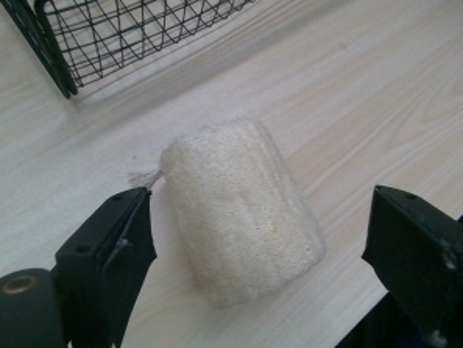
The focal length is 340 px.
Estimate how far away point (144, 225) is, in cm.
9.5
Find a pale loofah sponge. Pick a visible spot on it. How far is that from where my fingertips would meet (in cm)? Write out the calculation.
Where the fingertips would meet: pixel (256, 209), depth: about 11.4 cm
Pale loofah sponge: pixel (247, 222), depth: about 14.5 cm
Forward = object depth - fingertip depth = 14.5 - 11.4 = 3.1 cm
Right of the fingertips: about -0.1 cm
Down from the fingertips: about 0.7 cm
Total distance = sqrt(forward^2 + right^2 + down^2) = sqrt(3.1^2 + (-0.1)^2 + 0.7^2) = 3.2 cm
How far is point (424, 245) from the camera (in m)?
0.08
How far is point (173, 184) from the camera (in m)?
0.15
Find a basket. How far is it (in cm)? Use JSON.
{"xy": [88, 36], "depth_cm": 20.6}
